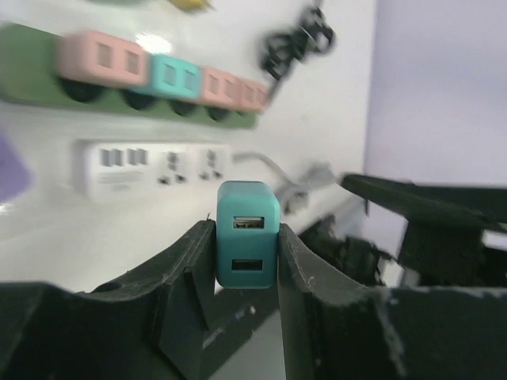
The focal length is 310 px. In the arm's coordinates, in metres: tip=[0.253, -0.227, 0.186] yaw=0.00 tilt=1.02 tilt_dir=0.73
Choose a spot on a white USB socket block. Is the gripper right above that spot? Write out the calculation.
White USB socket block: pixel (113, 170)
Going straight down, the gripper lands at: (102, 177)
Error right in the picture ≈ 0.009 m
Error up in the picture ≈ 0.004 m
Picture right, in the arm's axes = (cos(yaw), sin(yaw)) = (cos(0.00), sin(0.00)) = (1.000, 0.000)
Picture up, in the arm's axes = (-sin(yaw), cos(yaw)) = (0.000, 1.000)
Move = error right × picture right + error up × picture up = 0.009 × (1.000, 0.000) + 0.004 × (0.000, 1.000) = (0.009, 0.004) m
Target = tip + move = (0.253, -0.227) + (0.009, 0.004) = (0.262, -0.223) m
Distance to move = √(0.009² + 0.004²) = 0.010 m
Lined up (within 0.02 m)? 0.010 < 0.02, so yes
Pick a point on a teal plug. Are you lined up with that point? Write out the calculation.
Teal plug: pixel (247, 206)
Going straight down, the gripper lands at: (102, 177)
Error right in the picture ≈ -0.015 m, after correcting for the viewing angle (in raw pixels, the point is right of the landing spot)
Error up in the picture ≈ 0.017 m, after correcting for the viewing angle (in raw pixels, the point is below the landing spot)
Picture right, in the arm's axes = (cos(yaw), sin(yaw)) = (cos(0.00), sin(0.00)) = (1.000, 0.000)
Picture up, in the arm's axes = (-sin(yaw), cos(yaw)) = (0.000, 1.000)
Move = error right × picture right + error up × picture up = -0.015 × (1.000, 0.000) + 0.017 × (0.000, 1.000) = (-0.015, 0.017) m
Target = tip + move = (0.253, -0.227) + (-0.015, 0.017) = (0.238, -0.210) m
Distance to move = √((-0.015)² + 0.017²) = 0.023 m
Lined up (within 0.02 m)? 0.023 ≥ 0.02, so no
